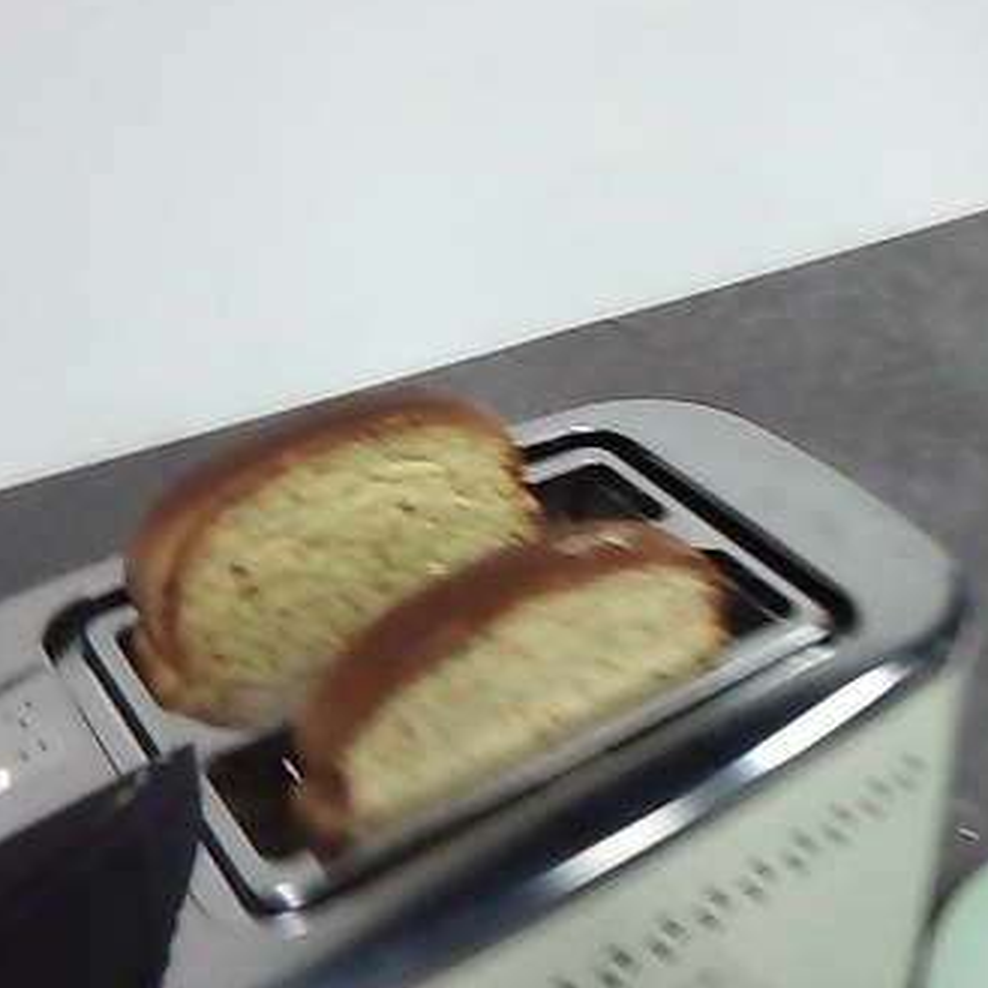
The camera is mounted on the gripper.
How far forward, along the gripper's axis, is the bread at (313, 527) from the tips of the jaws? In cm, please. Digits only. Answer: 20.2
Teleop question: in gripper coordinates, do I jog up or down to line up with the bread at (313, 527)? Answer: down
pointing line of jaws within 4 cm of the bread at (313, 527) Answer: No
